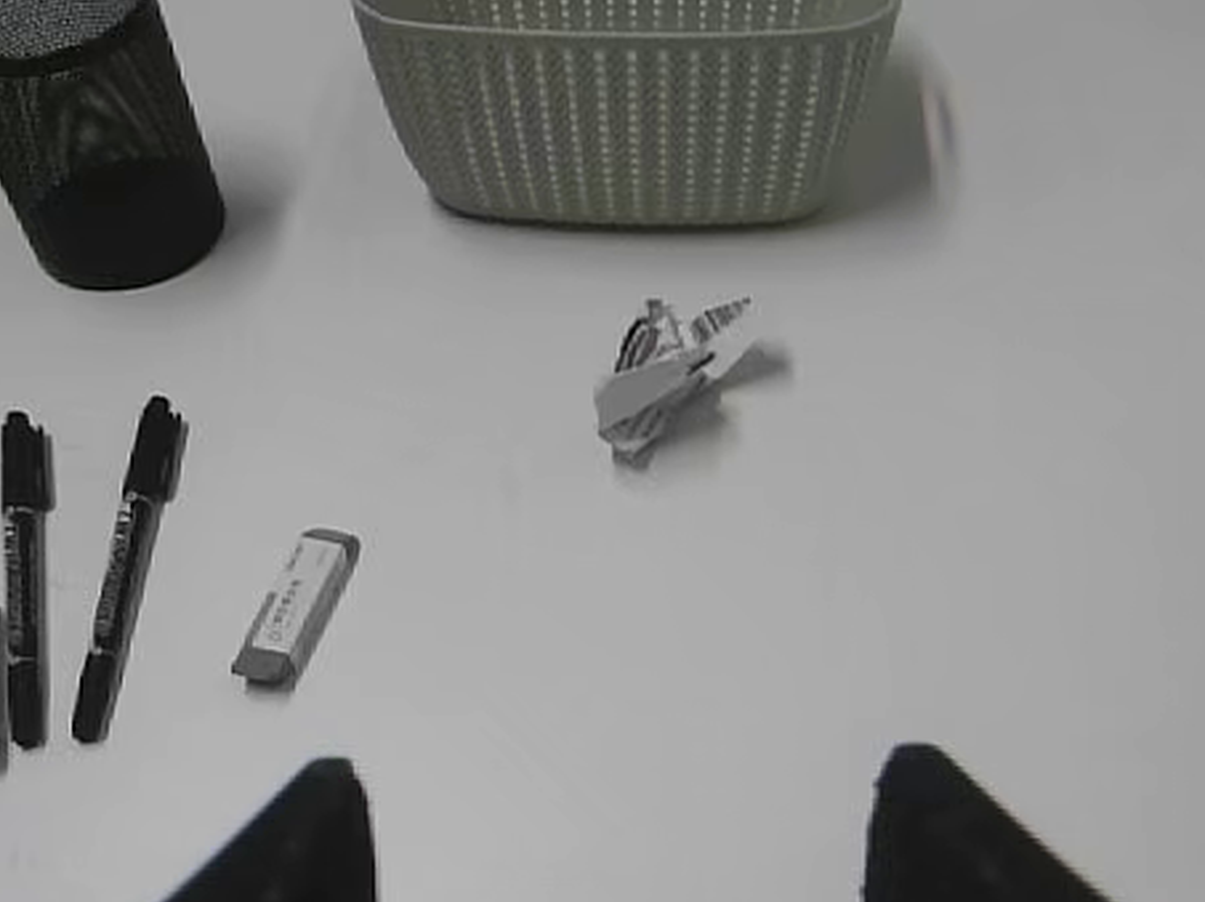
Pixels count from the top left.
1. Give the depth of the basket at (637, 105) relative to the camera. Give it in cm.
The basket at (637, 105) sits about 46.7 cm away.
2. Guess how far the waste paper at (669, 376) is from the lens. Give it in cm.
43.3 cm from the camera.
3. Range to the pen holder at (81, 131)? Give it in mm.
461 mm from the camera.
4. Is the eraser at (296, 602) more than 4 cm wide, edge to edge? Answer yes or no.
No.
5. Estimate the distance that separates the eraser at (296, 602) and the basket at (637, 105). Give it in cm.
Best guess: 21.5 cm.
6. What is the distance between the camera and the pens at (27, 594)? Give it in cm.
Looks like 41.1 cm.
